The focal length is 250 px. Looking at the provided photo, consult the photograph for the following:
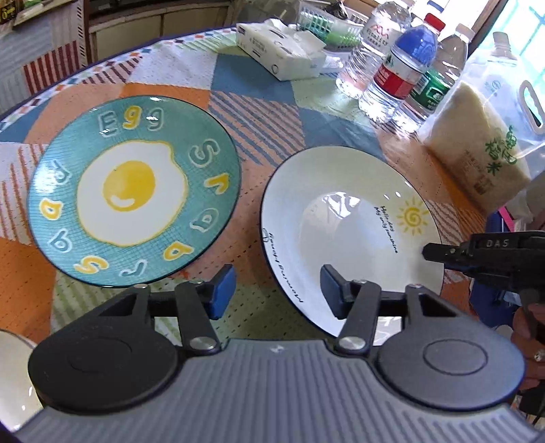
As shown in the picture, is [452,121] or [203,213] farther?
[452,121]

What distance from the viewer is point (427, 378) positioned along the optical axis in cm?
4.1

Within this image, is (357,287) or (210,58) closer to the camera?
(357,287)

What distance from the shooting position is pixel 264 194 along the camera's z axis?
20.1cm

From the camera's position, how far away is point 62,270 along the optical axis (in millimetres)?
125

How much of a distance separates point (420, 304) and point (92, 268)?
19.6cm

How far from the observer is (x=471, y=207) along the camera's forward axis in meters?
0.349

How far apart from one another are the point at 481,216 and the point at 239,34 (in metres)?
0.534

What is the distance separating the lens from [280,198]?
0.693 ft

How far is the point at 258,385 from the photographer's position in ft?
0.151

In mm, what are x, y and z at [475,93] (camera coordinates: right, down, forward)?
(309, -180, 270)

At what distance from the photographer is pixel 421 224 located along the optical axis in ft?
0.835

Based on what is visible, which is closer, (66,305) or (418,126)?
(66,305)

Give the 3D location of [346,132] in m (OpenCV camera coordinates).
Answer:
(0.099, -0.108, 0.334)

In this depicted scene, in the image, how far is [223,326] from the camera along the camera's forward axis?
6.85 inches

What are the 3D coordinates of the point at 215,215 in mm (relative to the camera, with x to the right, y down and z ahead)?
(-47, 4, 194)

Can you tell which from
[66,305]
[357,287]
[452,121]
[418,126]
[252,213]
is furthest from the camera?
[418,126]

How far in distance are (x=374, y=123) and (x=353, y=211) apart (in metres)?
0.200

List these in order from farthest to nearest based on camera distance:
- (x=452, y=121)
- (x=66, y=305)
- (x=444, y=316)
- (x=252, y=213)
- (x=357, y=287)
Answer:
(x=452, y=121) > (x=252, y=213) > (x=66, y=305) > (x=357, y=287) > (x=444, y=316)

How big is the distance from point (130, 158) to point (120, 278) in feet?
0.405

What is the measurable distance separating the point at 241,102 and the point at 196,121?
0.314 ft

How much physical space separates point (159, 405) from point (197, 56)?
17.01 inches

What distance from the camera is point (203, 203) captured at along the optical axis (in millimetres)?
208
